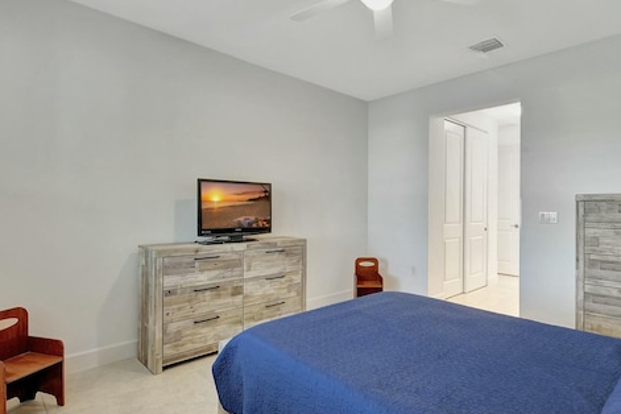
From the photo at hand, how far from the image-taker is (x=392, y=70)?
151 inches

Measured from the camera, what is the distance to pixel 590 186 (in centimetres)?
311

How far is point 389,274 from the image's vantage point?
15.4 ft

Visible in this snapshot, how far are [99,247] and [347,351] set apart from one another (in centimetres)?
220

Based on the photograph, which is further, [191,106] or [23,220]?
[191,106]

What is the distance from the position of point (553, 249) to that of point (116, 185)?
3839mm

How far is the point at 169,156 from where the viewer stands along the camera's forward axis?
3148mm

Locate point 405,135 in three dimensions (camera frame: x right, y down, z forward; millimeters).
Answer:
(1201, -901, 4515)

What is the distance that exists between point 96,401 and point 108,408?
0.14 meters

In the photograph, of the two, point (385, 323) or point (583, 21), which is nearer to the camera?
point (385, 323)

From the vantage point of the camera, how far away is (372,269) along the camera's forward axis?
14.9 feet

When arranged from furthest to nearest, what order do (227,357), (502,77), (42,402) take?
1. (502,77)
2. (42,402)
3. (227,357)

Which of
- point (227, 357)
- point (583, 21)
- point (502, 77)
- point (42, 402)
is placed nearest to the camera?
point (227, 357)

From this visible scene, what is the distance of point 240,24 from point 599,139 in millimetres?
3185

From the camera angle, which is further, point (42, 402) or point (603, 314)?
point (603, 314)

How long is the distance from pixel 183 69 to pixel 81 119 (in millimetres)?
954

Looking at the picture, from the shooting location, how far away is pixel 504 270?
6.36 metres

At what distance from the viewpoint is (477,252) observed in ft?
17.2

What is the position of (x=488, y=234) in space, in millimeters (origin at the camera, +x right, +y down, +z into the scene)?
(2790, 426, 5558)

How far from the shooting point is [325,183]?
4402 mm

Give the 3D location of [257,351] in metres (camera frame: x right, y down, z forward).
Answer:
(-0.24, 0.66, 1.64)

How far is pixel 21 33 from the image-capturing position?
8.20 ft

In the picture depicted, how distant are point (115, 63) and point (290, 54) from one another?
150 centimetres
